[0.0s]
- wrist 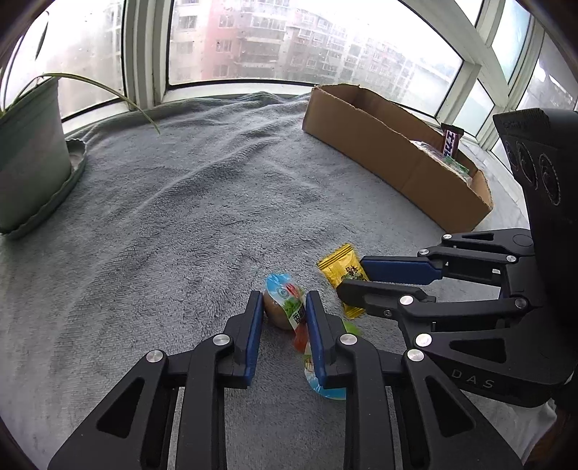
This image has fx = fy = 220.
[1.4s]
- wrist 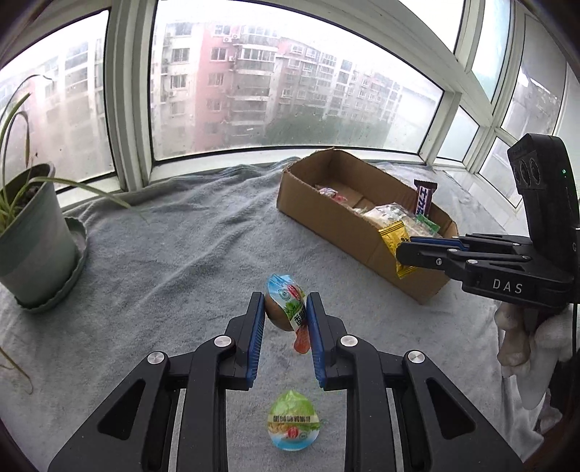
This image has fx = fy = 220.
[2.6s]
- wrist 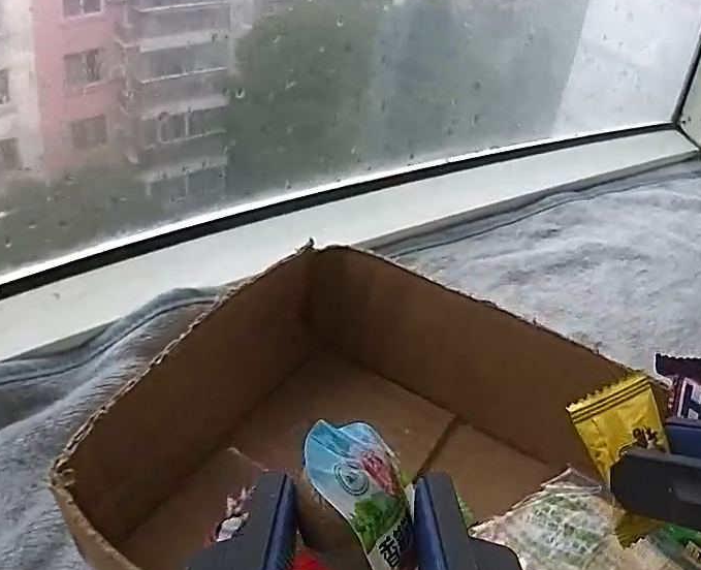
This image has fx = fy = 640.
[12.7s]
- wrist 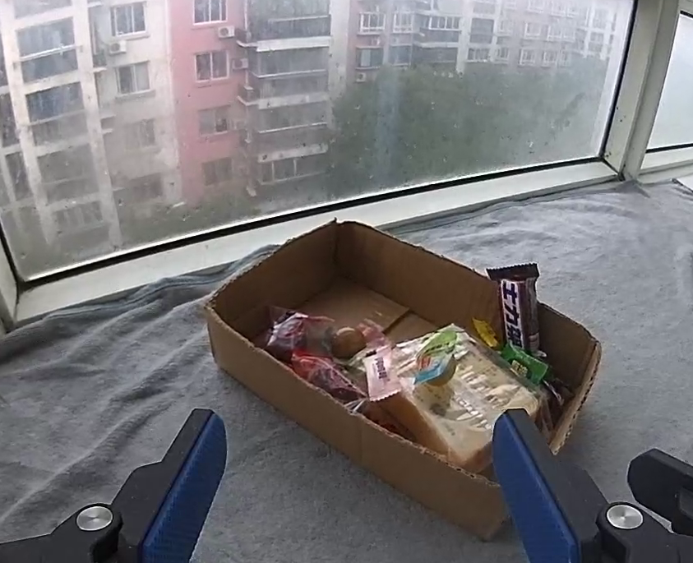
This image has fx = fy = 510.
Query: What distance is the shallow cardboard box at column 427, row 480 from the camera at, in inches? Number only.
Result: 10.8
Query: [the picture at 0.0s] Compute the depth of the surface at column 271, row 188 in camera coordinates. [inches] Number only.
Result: 7.3
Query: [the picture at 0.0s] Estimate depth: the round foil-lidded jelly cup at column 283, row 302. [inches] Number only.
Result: 4.1
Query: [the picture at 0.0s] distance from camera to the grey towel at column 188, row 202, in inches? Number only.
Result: 6.3
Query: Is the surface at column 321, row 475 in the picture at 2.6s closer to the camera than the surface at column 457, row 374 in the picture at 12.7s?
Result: yes
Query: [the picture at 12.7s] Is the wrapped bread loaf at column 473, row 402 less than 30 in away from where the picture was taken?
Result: yes
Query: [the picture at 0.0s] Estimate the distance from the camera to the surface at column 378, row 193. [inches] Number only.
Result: 8.6
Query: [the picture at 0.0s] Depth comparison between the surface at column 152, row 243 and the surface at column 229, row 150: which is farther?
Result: surface at column 229, row 150
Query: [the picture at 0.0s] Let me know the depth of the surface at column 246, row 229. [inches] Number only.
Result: 6.2
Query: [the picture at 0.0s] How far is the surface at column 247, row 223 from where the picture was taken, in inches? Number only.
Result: 6.3
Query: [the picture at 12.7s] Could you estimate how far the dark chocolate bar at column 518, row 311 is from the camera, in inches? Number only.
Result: 14.3
